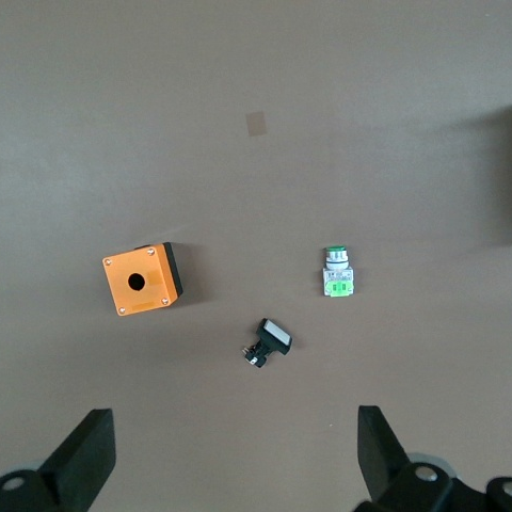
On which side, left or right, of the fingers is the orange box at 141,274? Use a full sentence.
Compared with the jaws, the orange box at 141,274 is off to the left.
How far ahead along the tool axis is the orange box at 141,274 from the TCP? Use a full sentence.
Along the gripper's pointing direction, the orange box at 141,274 lies ahead of the fingertips by 35.0 centimetres.
